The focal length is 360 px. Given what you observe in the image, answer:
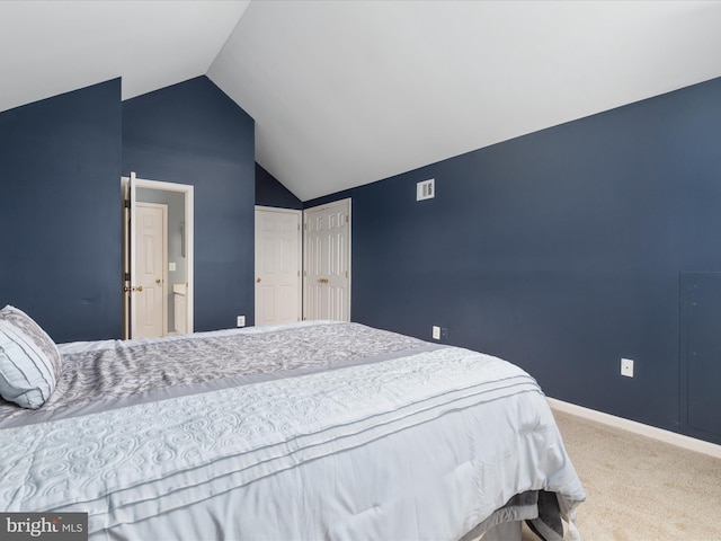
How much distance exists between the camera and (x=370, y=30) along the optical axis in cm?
287

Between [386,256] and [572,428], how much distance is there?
2666 millimetres

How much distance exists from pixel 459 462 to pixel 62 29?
314 cm

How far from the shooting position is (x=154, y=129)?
3863mm

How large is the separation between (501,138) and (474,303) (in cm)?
156

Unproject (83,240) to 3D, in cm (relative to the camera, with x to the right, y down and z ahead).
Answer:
(-234, -25, 308)

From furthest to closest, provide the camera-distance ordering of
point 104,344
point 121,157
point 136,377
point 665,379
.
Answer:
point 121,157 → point 665,379 → point 104,344 → point 136,377

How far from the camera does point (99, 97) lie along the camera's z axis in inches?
124

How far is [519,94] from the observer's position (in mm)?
2832

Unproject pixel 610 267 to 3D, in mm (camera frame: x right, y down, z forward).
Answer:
(1806, -20, 2631)

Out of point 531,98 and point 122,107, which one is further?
point 122,107

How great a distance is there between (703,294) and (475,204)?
1.83 m

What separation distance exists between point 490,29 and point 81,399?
3.01 m

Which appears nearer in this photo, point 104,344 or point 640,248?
point 104,344

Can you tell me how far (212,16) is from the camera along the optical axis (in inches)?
117

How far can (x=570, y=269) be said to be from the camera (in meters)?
2.85

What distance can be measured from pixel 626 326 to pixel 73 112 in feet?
15.1

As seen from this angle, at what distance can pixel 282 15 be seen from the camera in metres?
3.07

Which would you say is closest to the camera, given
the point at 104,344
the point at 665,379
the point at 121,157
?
the point at 104,344

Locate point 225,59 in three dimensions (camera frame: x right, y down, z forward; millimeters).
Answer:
(-1425, -2235, 3846)

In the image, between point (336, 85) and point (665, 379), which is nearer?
point (665, 379)

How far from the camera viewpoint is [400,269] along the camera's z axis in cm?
438

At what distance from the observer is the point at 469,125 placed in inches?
130
